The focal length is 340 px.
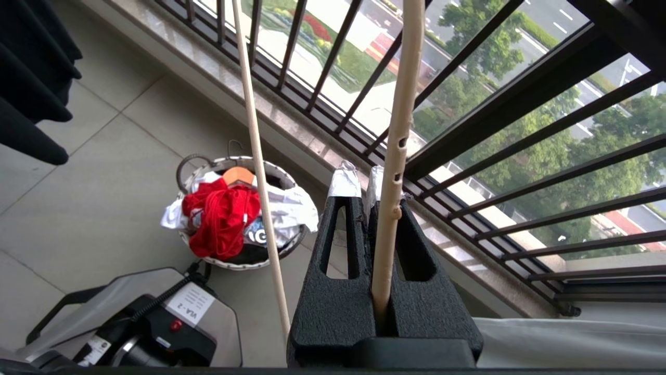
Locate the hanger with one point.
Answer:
(393, 157)

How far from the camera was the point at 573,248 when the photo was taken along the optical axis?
3.223 ft

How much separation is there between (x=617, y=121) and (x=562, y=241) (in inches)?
20.37

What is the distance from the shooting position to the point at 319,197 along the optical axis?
141.9cm

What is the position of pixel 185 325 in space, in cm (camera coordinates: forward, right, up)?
(96.1, -42.5, -39.3)

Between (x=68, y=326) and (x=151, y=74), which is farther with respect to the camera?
(x=151, y=74)

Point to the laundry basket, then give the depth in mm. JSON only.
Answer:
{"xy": [234, 262], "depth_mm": 981}

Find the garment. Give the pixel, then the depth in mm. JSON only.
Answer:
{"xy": [223, 219], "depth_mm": 906}

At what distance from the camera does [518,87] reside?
0.692m

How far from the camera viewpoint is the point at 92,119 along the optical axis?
4.215 ft

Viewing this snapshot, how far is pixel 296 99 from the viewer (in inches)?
45.47

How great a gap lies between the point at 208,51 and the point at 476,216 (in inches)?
43.58

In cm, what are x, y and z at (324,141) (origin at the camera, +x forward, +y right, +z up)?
(120.2, -3.6, 16.1)

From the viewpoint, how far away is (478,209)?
3.499ft

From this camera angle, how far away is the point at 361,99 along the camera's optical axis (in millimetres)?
972

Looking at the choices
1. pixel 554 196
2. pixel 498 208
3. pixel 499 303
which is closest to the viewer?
pixel 554 196

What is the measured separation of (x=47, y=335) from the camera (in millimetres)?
900

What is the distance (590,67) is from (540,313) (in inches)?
38.56

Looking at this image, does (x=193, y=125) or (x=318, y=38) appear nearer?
(x=318, y=38)

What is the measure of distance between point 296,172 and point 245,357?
72.0 centimetres
